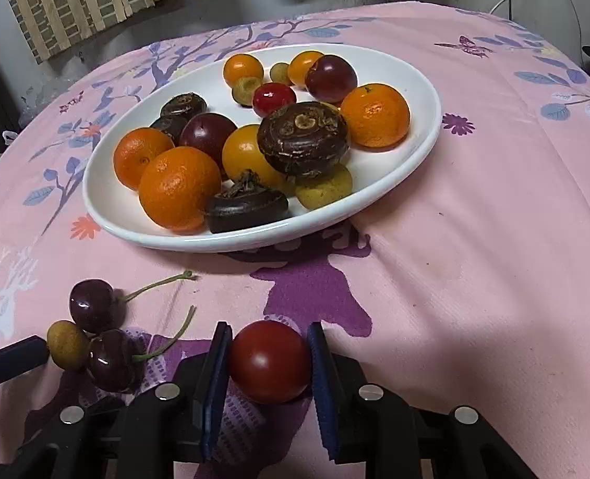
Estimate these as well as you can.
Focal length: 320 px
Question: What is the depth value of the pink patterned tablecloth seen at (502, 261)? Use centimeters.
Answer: 12.5

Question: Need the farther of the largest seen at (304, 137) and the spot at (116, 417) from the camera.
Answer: largest seen at (304, 137)

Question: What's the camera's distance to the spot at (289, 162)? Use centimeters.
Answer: 13.4

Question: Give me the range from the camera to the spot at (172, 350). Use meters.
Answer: 0.136

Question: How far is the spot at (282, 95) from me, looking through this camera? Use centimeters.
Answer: 21.9

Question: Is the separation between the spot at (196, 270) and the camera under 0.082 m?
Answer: No

